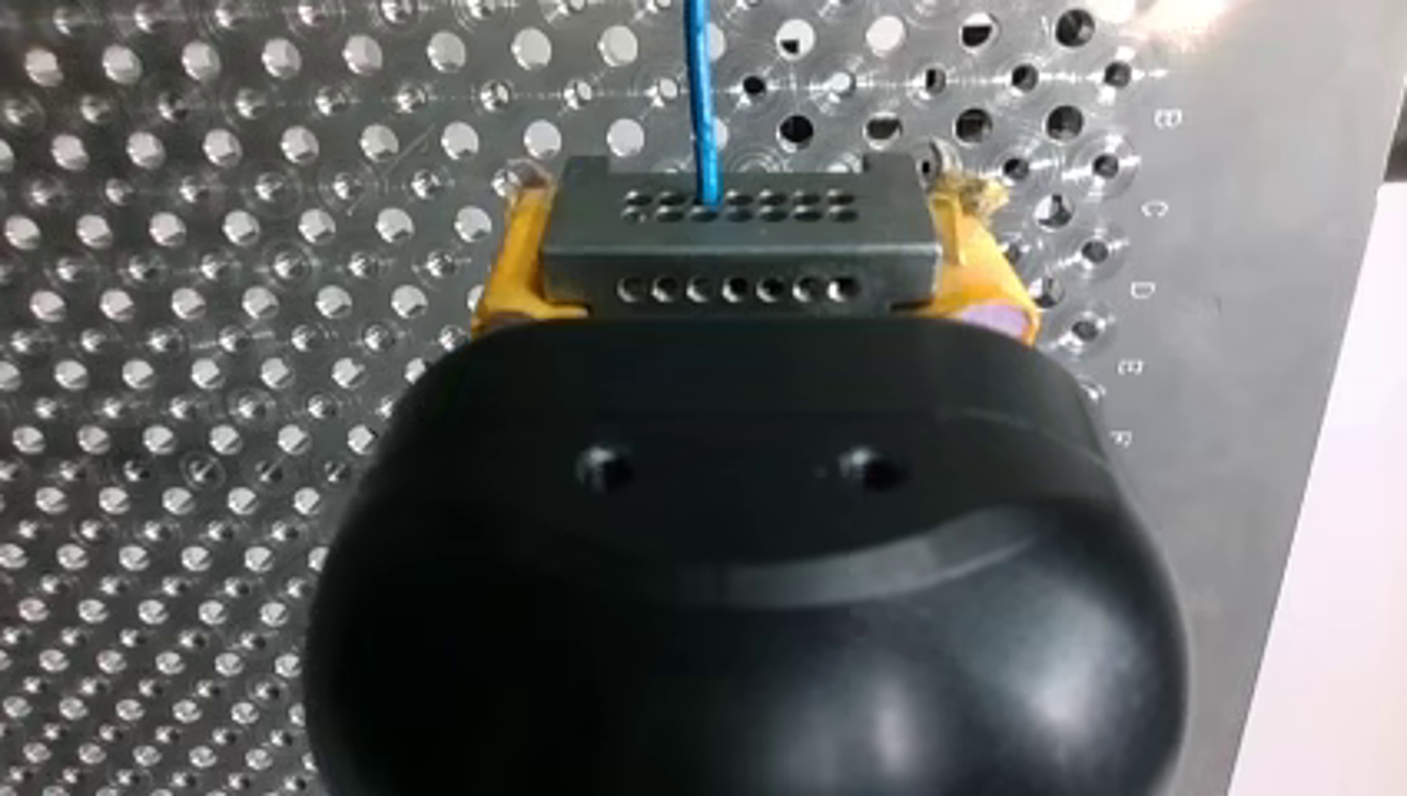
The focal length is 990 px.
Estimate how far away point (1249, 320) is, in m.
0.244
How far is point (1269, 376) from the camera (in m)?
0.249
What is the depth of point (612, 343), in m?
0.090
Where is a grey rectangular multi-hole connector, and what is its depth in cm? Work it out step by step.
Position in the image: (814, 243)
Edges: (545, 237), (937, 237)
Size in the image = 937 − 545 = 392 px
True size ≈ 4.7 cm
Depth = focal length × true size / size in the image = 990 × 4.7 / 392 = 11.9 cm
